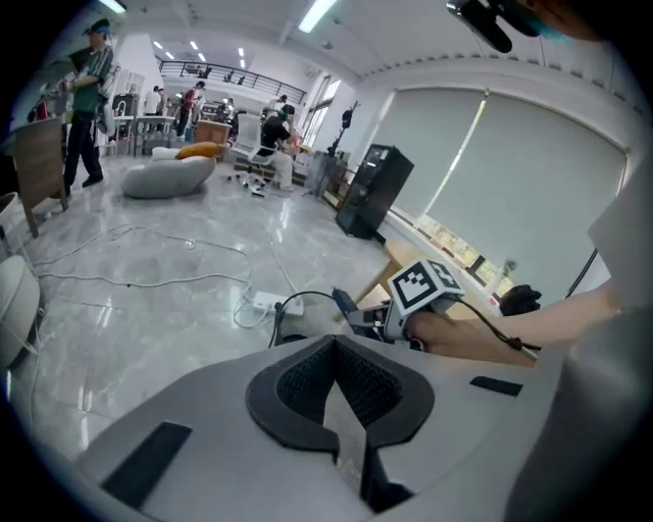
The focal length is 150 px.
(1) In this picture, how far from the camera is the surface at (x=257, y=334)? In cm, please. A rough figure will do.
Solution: 52
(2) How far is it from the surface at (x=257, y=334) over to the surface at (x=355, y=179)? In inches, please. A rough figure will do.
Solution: 70
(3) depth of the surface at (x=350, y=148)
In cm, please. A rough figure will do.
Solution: 260
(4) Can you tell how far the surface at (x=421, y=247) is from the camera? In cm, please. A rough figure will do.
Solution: 153
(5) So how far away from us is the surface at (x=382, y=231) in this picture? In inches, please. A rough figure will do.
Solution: 79
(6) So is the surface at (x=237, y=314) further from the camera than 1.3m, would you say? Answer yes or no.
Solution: no
